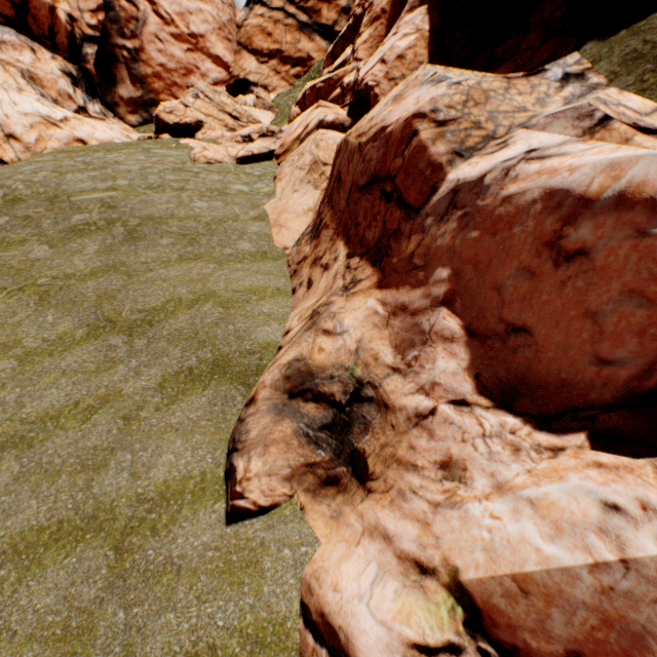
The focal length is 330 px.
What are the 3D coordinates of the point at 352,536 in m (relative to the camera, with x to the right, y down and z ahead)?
(0.45, 3.92, 6.19)

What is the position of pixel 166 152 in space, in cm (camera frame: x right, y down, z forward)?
(-1095, -1192, 2225)

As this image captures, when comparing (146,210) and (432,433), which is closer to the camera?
(432,433)

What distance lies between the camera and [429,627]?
448 cm

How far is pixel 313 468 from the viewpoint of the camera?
7.21 metres

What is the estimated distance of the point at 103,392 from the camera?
9258mm

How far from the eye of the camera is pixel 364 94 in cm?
1916

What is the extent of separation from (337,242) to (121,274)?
8575 millimetres

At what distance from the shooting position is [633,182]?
415 centimetres

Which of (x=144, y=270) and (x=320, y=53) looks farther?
(x=320, y=53)

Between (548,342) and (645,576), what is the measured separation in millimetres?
2920

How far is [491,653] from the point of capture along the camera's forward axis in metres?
4.34

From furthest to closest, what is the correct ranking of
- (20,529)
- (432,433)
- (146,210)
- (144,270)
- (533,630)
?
(146,210), (144,270), (20,529), (432,433), (533,630)

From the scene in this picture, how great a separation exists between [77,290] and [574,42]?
23.0 m

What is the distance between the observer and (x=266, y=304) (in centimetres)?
1107

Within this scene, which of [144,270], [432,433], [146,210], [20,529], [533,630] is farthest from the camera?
[146,210]

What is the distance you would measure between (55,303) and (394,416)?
1257 centimetres

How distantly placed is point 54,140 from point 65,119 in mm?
2659

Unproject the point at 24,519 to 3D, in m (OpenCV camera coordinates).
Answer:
(-6.72, 4.23, 7.25)

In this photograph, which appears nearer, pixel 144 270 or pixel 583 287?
pixel 583 287

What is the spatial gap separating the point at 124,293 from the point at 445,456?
1165 cm

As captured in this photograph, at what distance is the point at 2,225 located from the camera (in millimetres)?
14508

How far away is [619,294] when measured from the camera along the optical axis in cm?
430
